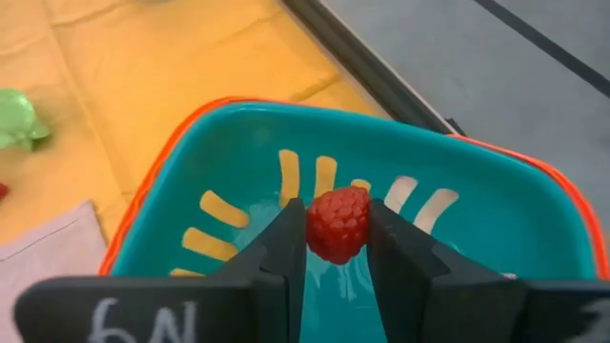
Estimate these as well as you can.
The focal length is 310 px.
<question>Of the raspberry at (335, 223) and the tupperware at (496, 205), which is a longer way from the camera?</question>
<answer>The tupperware</answer>
